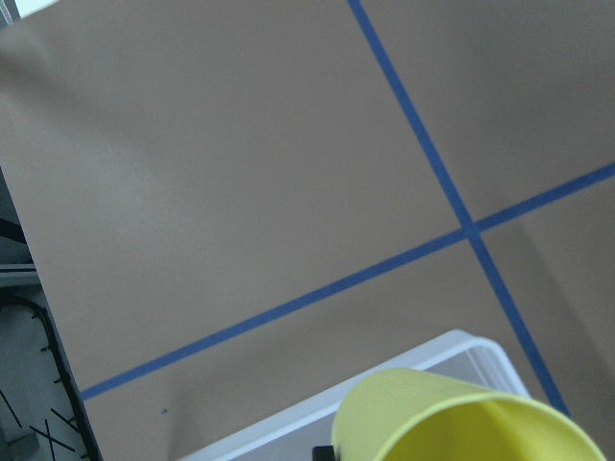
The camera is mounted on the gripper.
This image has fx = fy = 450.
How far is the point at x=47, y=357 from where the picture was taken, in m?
1.212 metres or so.
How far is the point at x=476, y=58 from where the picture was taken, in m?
0.370 metres or so.
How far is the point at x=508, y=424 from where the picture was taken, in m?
0.185 metres or so.
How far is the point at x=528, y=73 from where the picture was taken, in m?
0.361 metres or so.
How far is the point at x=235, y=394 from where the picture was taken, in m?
0.398 metres or so.
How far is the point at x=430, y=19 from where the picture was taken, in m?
0.380 metres or so.
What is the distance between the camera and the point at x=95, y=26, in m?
Depth: 0.449 metres.
